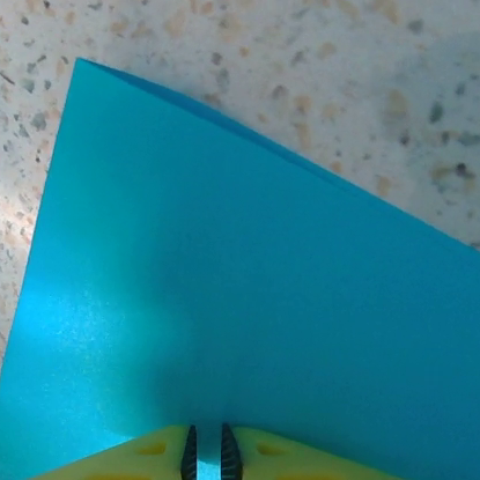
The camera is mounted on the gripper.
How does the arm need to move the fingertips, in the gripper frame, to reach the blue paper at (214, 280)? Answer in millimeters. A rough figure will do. 0 millimeters right, 36 millimeters up, 4 millimeters forward
